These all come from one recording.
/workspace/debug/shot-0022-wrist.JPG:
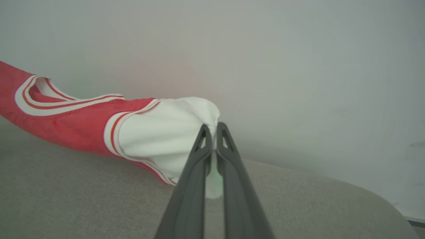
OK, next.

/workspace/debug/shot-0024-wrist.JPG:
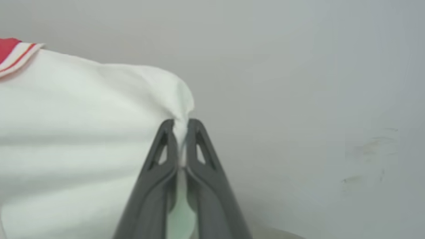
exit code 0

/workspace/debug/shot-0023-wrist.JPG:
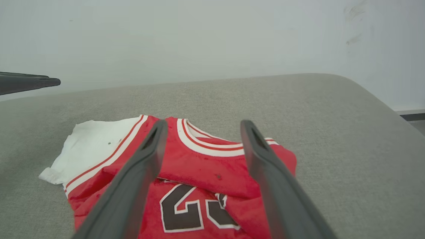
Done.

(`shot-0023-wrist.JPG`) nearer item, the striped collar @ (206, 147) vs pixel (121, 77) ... The striped collar @ (206, 147).
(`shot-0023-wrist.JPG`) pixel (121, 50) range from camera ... 56 centimetres.
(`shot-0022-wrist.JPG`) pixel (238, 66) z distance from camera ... 32 centimetres.
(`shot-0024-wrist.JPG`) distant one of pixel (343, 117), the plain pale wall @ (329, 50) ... Pixel (343, 117).
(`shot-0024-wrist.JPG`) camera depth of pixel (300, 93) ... 50 centimetres.
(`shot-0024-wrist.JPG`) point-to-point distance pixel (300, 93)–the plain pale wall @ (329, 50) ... 8 centimetres.
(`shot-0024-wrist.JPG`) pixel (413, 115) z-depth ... 54 centimetres.
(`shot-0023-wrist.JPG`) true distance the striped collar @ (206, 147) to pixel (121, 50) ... 50 centimetres.
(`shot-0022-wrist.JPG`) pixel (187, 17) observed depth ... 29 centimetres.
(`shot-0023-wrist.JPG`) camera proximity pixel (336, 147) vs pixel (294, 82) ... Pixel (336, 147).
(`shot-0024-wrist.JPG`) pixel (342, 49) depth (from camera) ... 46 centimetres.
